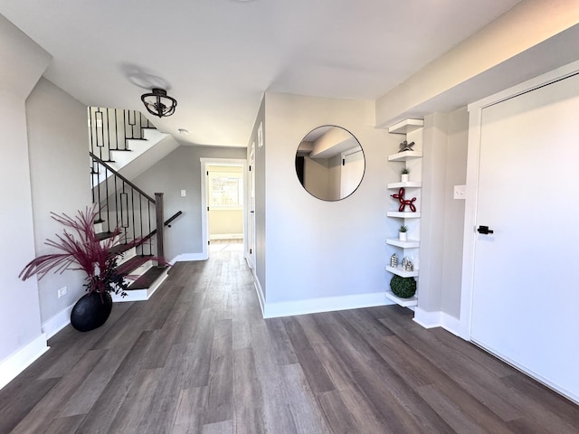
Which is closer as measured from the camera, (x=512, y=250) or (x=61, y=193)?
(x=512, y=250)

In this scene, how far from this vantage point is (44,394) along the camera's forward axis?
1528mm

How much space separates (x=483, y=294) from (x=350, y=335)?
3.79 ft

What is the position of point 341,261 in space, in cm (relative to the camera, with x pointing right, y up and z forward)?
(57, -49, 272)

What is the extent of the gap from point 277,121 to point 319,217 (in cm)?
107

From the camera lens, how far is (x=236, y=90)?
2.41 m

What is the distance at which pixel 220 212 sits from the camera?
295 inches

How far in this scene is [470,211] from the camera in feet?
6.94

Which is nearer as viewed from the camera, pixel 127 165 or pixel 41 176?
pixel 41 176

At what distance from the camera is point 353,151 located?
8.84 ft

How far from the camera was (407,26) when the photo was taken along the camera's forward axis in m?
1.52

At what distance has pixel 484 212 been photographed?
2021 millimetres

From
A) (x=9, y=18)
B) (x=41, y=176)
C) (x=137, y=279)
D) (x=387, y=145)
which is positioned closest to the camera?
(x=9, y=18)

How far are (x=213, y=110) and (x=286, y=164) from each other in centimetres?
122

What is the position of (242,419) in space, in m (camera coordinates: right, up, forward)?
(-0.26, -1.13, 1.37)

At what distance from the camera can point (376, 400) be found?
1.51 m

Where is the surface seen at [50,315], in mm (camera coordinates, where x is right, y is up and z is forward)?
(-2108, -865, 2174)

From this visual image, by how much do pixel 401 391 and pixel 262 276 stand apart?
169 centimetres

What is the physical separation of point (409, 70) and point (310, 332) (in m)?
2.44

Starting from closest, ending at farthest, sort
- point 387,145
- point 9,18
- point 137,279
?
point 9,18
point 387,145
point 137,279

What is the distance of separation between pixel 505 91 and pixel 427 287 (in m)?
1.74

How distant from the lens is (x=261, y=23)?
149 cm

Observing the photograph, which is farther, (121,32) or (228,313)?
(228,313)
